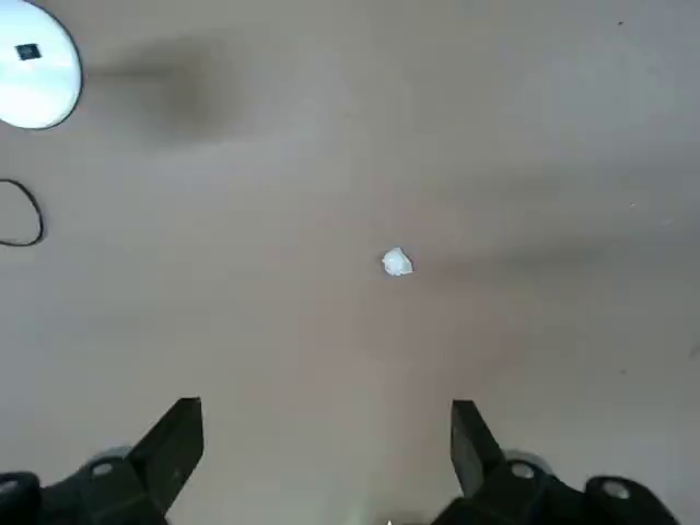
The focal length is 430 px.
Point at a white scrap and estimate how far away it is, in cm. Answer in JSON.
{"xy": [398, 264], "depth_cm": 52.0}
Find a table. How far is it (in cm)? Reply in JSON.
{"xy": [524, 164], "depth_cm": 48.1}
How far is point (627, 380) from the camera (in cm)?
53.8
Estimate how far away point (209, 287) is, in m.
0.56
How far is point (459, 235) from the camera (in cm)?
50.9
